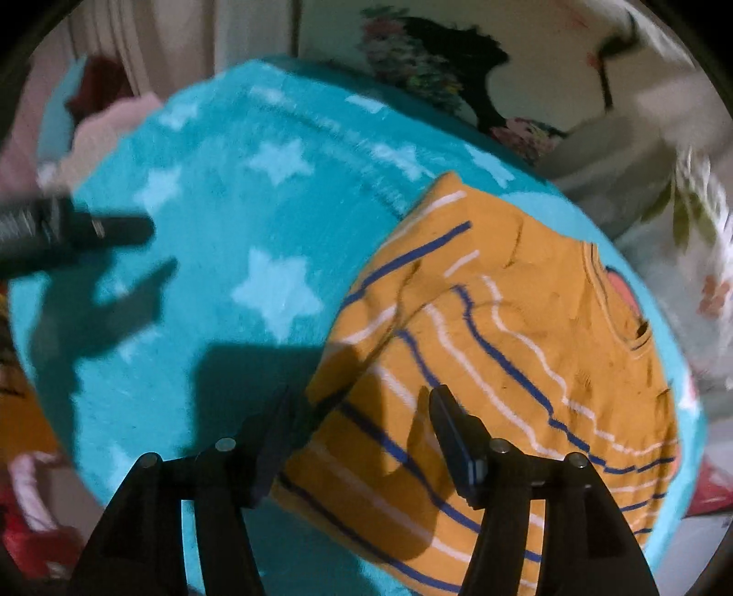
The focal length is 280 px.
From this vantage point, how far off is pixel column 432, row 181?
21.3 centimeters.
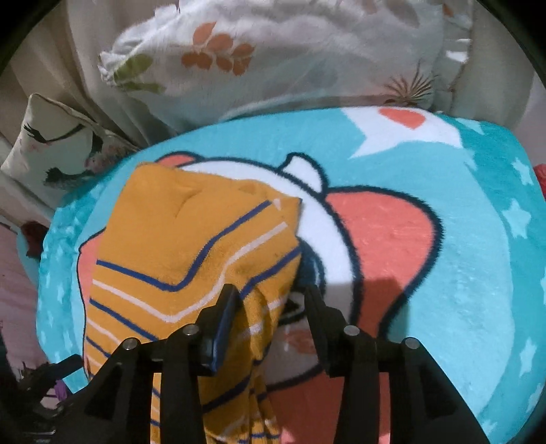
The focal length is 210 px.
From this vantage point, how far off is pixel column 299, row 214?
18.5 centimeters.
